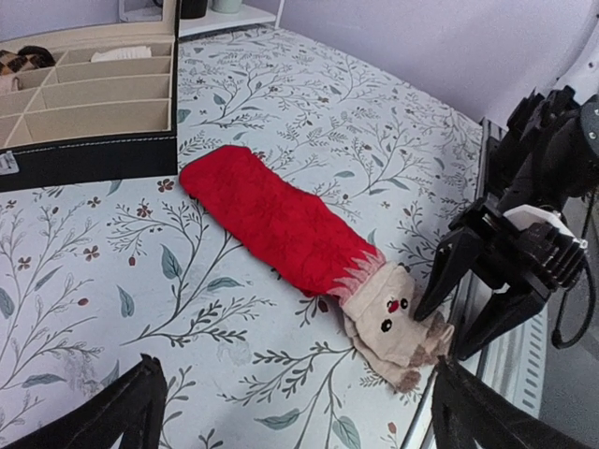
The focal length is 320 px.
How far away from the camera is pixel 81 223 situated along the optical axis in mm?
227

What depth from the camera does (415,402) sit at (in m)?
0.195

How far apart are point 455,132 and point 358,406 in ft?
1.586

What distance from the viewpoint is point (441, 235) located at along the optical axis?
316mm

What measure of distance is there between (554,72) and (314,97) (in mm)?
534

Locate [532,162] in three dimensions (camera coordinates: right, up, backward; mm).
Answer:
(210, 52, -229)

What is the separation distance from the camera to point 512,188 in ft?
0.778

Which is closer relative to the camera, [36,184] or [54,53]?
[36,184]

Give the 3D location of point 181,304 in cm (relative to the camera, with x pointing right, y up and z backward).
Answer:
(-8.1, -5.9, -20.8)

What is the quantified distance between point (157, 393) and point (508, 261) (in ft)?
0.757

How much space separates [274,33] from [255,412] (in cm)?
70.6

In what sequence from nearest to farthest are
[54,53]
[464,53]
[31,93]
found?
[31,93] → [54,53] → [464,53]

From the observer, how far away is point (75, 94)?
28.5cm

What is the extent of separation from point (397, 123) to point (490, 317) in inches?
13.25

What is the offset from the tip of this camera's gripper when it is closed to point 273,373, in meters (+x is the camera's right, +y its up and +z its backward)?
(-0.015, -0.049, -0.098)

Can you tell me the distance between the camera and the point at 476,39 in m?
0.521

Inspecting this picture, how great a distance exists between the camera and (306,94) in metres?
0.449

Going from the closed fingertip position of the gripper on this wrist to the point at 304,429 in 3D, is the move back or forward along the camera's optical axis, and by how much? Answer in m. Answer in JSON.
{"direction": "forward", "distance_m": 0.077}

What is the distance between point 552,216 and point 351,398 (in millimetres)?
171

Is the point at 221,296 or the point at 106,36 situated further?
the point at 106,36

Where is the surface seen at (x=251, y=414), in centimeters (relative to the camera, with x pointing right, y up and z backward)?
(-2.8, -12.0, -17.1)

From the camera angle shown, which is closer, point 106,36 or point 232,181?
point 232,181

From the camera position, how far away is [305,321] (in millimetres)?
222

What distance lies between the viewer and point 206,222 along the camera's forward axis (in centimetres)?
25.9

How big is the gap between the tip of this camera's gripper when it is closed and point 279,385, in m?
0.109

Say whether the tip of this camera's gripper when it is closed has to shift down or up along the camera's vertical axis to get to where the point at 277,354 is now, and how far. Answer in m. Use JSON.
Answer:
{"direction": "down", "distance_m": 0.039}

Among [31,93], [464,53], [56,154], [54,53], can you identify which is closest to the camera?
[56,154]
